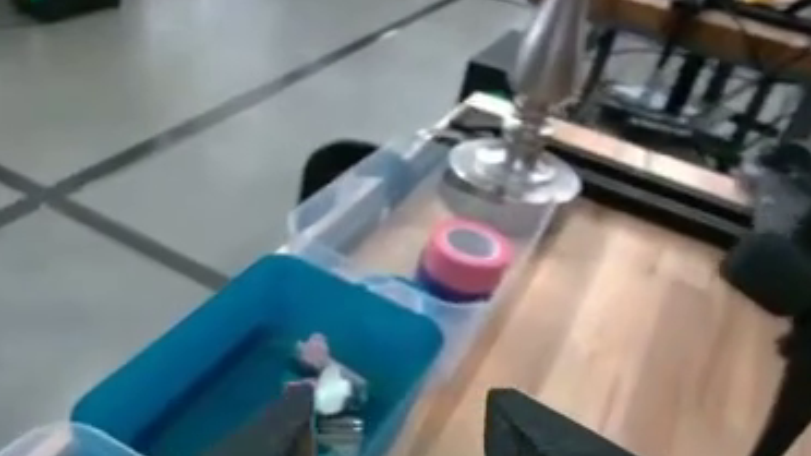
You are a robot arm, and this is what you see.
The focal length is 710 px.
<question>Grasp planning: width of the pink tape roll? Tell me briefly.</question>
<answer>The breadth of the pink tape roll is about 5.9 cm.</answer>
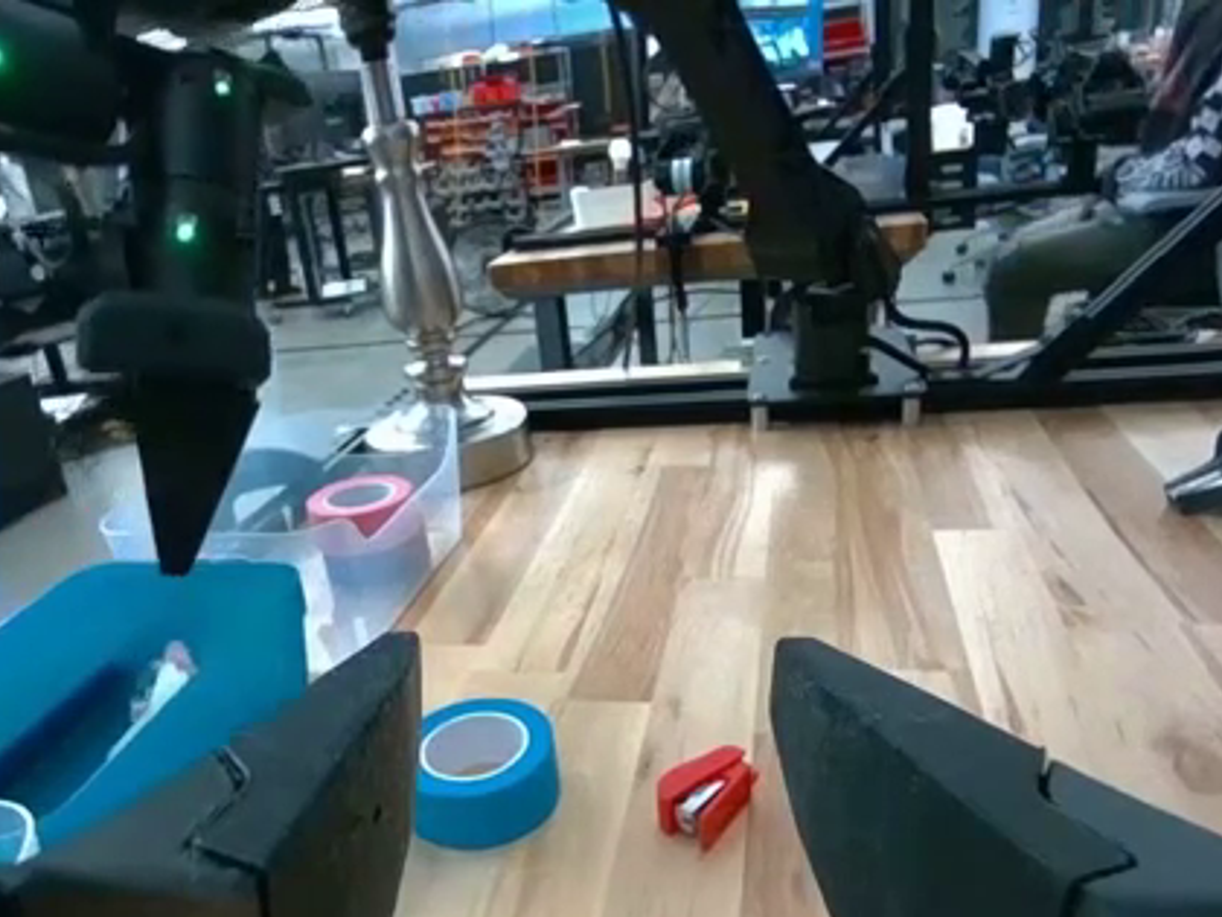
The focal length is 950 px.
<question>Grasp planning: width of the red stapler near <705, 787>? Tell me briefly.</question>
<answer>The breadth of the red stapler near <705, 787> is about 2.7 cm.</answer>
